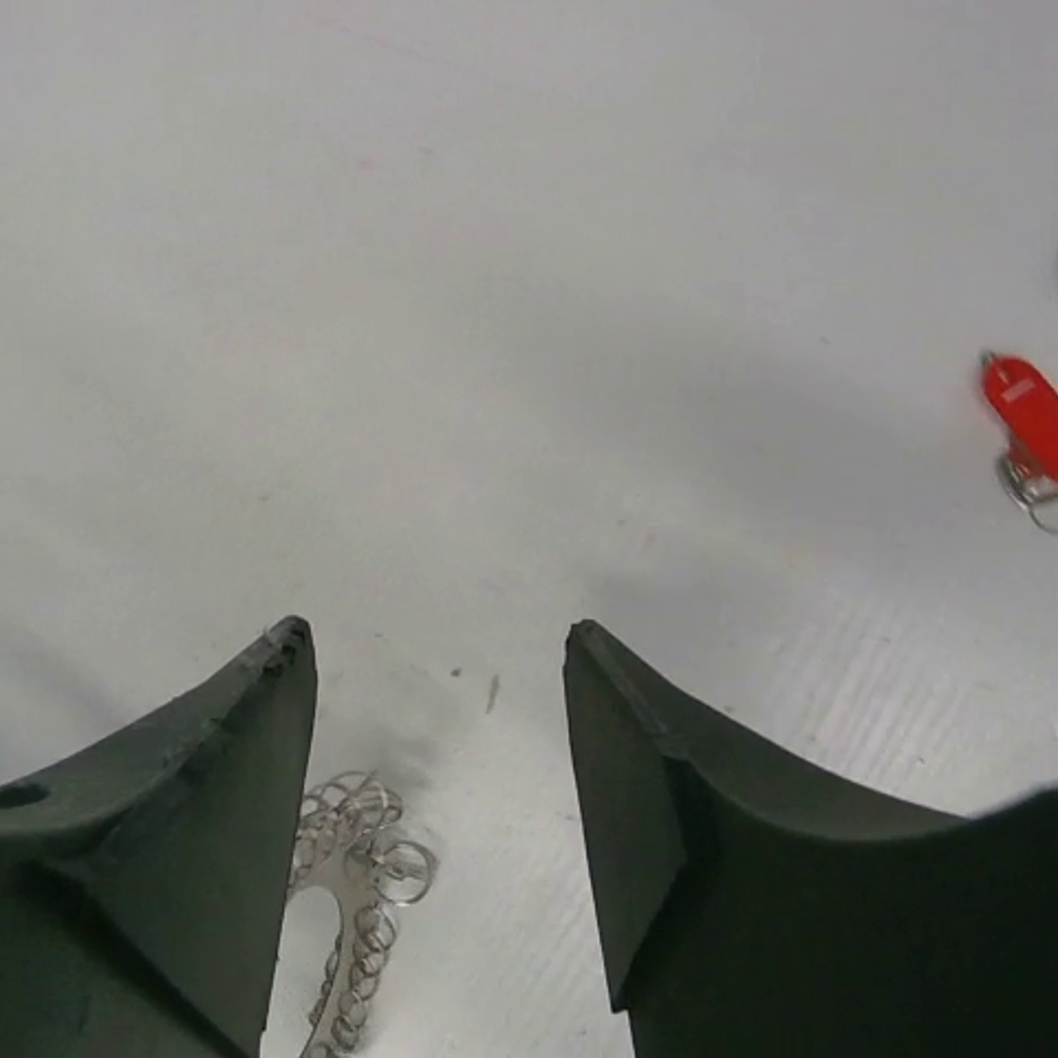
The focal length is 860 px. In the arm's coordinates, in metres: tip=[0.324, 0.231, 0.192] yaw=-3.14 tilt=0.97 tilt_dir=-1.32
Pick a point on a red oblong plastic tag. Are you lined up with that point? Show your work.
Red oblong plastic tag: pixel (1050, 435)
Going straight down, the gripper lands at: (607, 604)
Gap right in the picture ≈ 0.141 m
Gap up in the picture ≈ 0.055 m
Picture right, in the arm's axes = (cos(yaw), sin(yaw)) = (cos(-3.14), sin(-3.14)) = (-1.000, -0.002)
Picture up, in the arm's axes = (-sin(yaw), cos(yaw)) = (0.002, -1.000)
Move = gap right * picture right + gap up * picture up = 0.141 * (-1.000, -0.002) + 0.055 * (0.002, -1.000) = (-0.141, -0.055) m
New position = tip + move = (0.324, 0.231) + (-0.141, -0.055) = (0.183, 0.176) m
Distance to move = sqrt((-0.141)^2 + (-0.055)^2) = 0.151 m
Lined up (within 0.02 m)? 0.151 >= 0.02, so no
